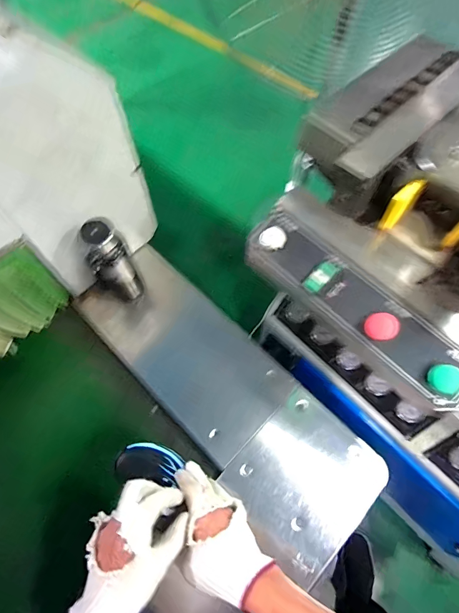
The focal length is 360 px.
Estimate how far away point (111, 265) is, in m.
0.75
